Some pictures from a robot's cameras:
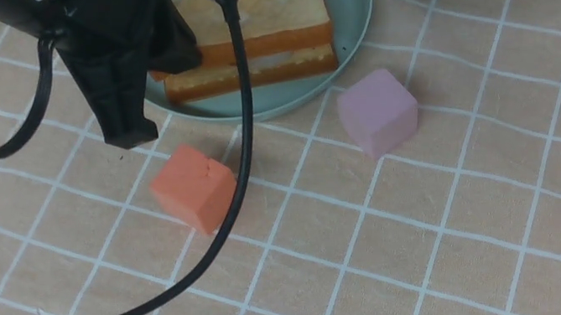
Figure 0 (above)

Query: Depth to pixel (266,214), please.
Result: It's 46.6 cm away.
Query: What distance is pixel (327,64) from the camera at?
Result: Maybe 50.1 cm.
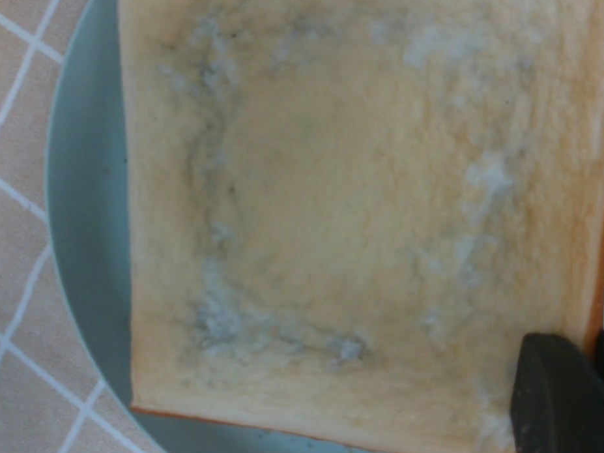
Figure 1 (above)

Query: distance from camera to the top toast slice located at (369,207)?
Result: 12.5 cm, roughly.
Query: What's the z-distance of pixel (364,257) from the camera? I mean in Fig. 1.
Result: Pixel (364,257) sits about 12.5 cm away.
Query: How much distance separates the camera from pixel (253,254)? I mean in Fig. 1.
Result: That's 13.5 cm.
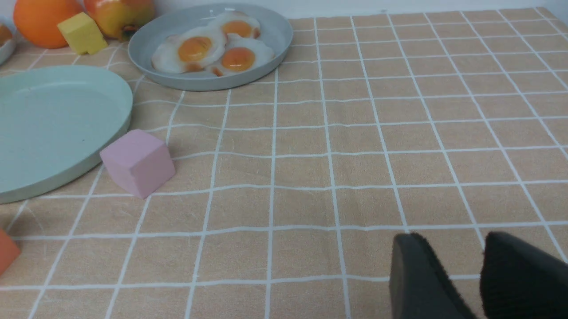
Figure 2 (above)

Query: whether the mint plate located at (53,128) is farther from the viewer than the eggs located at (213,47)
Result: No
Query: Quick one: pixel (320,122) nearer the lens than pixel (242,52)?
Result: Yes
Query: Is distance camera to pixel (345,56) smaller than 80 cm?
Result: Yes
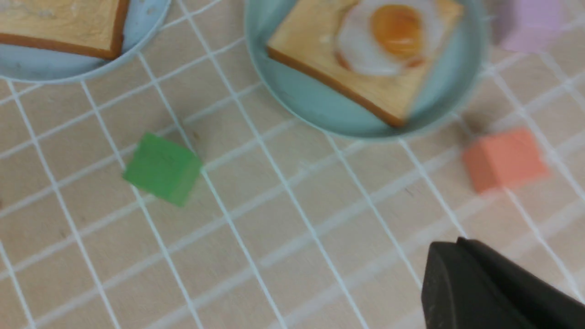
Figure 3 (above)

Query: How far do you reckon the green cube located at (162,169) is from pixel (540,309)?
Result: Roughly 24.1 cm in a straight line.
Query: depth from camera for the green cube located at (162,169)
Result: The green cube located at (162,169) sits about 27.7 cm away.
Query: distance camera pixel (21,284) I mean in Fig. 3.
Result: Looks like 28.8 cm.
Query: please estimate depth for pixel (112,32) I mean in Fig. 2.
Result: Roughly 48.6 cm.
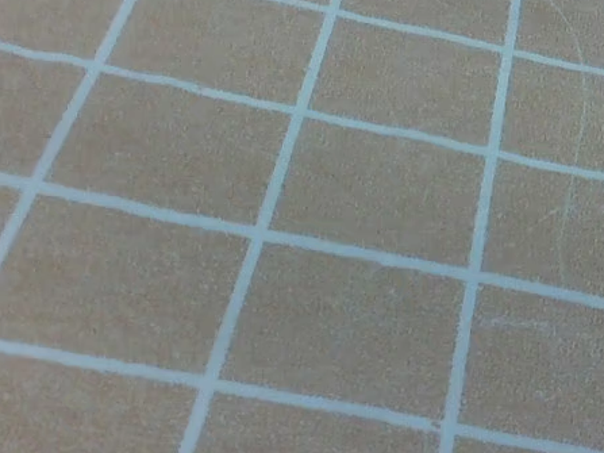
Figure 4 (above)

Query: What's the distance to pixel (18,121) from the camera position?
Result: Roughly 29.4 cm from the viewpoint.
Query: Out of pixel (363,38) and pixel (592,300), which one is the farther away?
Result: That would be pixel (363,38).
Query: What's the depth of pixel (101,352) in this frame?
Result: Maybe 25.7 cm.
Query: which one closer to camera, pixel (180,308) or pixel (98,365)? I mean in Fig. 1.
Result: Pixel (180,308), it seems.
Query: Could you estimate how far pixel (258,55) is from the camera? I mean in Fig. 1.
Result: The depth is 13.1 cm.
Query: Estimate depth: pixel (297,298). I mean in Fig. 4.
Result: It's 26.8 cm away.
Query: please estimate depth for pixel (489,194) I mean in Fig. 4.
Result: Around 29.2 cm.
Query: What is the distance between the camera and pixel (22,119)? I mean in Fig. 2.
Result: It's 39.1 cm away.
